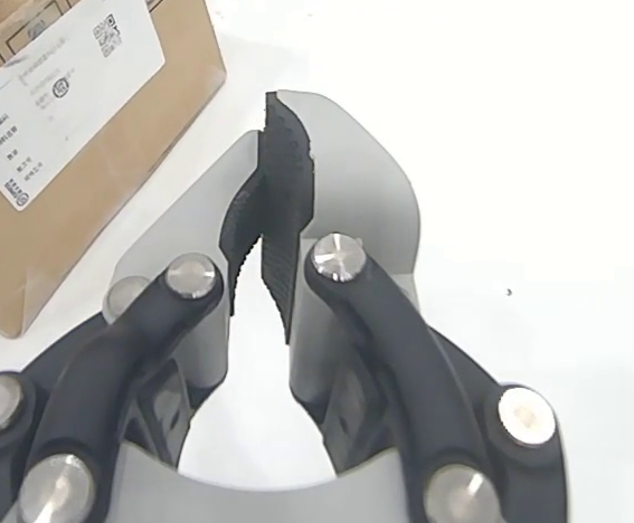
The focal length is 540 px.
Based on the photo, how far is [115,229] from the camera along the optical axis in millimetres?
349

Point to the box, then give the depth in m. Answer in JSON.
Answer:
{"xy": [102, 189], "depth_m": 0.323}

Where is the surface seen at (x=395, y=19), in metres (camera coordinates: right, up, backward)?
(0.063, 0.193, -0.413)

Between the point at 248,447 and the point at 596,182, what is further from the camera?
the point at 596,182

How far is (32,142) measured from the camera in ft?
0.851

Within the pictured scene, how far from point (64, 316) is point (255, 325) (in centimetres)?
11.8

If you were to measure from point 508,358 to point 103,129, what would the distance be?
254 millimetres

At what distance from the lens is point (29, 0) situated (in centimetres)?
21.8

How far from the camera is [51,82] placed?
25.0 cm

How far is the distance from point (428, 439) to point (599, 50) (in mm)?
403

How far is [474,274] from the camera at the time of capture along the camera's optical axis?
318mm

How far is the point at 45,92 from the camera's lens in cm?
25.0

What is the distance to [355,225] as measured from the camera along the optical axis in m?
0.102

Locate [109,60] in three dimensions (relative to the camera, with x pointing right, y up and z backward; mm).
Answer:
(-117, 108, -276)

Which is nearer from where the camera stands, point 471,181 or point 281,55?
point 471,181

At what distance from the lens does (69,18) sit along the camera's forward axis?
0.240 meters

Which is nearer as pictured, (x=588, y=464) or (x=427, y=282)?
(x=588, y=464)

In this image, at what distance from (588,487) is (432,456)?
241 millimetres

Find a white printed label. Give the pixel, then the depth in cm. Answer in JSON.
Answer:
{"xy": [59, 92], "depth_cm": 25.8}
